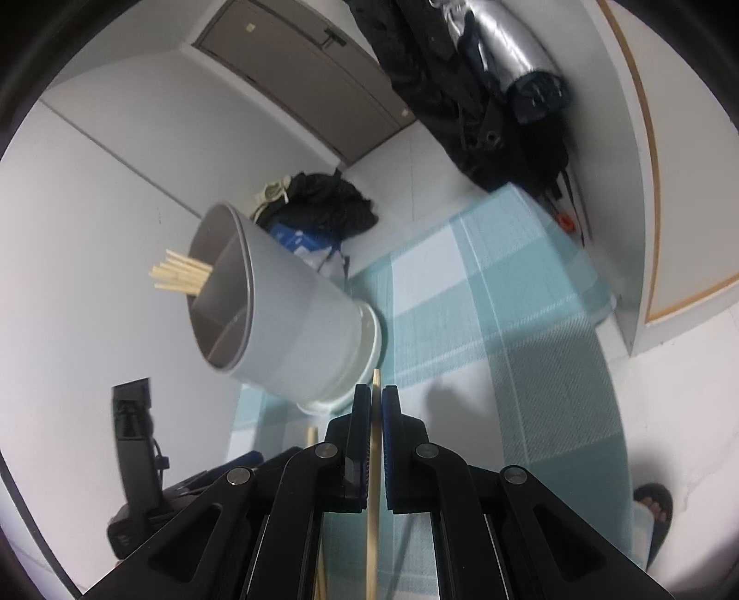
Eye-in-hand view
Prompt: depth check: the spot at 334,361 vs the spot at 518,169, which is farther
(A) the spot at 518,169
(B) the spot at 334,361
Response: (A) the spot at 518,169

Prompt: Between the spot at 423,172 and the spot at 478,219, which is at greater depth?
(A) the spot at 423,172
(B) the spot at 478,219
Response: (A) the spot at 423,172

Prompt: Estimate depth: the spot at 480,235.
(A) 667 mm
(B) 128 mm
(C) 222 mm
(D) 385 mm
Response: (C) 222 mm

